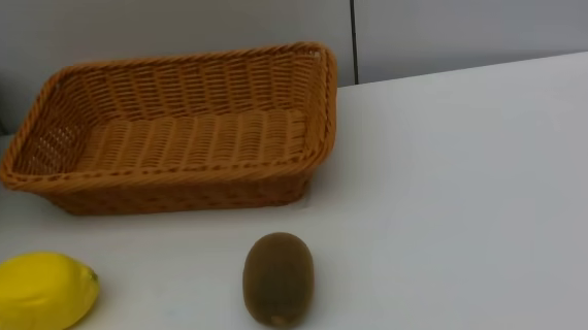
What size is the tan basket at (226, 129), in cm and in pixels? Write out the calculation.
Real size: about 29.2 cm
Edges: (9, 147), (335, 120)
Apparent size = sqrt((335 - 9)^2 + (147 - 120)^2) = 327 px
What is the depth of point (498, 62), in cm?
66.2
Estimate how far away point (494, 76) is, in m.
0.630
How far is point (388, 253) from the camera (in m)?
0.495
